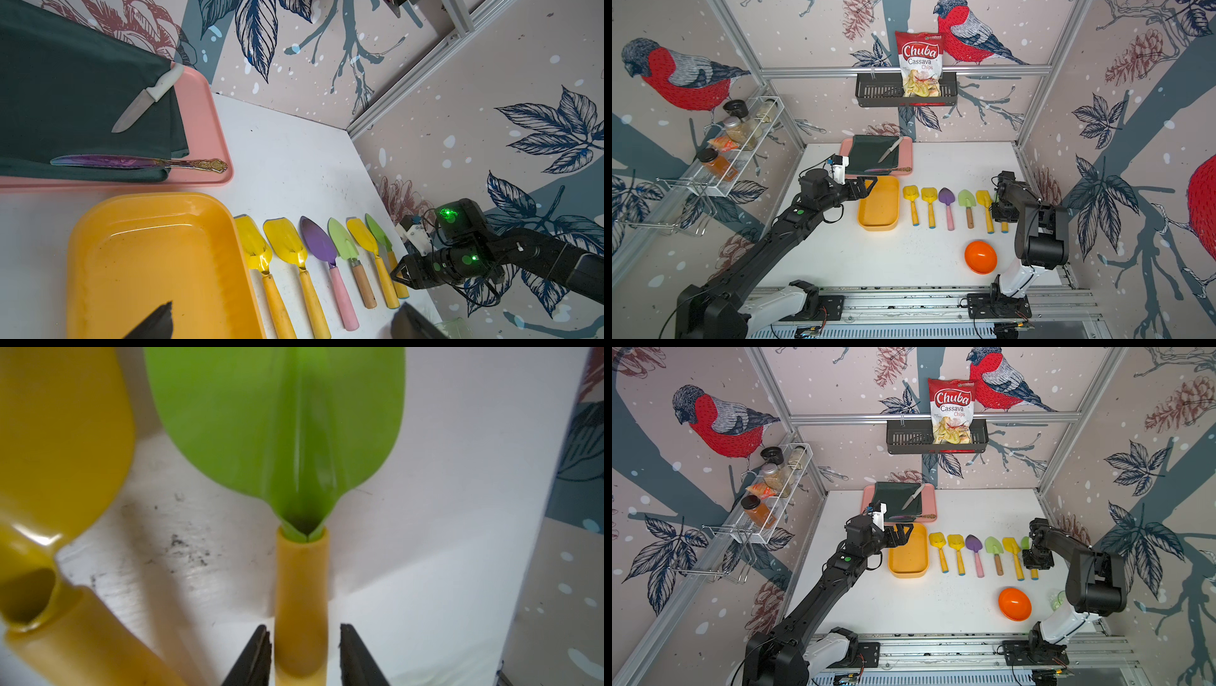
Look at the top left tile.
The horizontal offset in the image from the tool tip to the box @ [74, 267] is 17.8 centimeters to the left.
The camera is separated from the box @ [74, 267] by 19.1 centimeters.
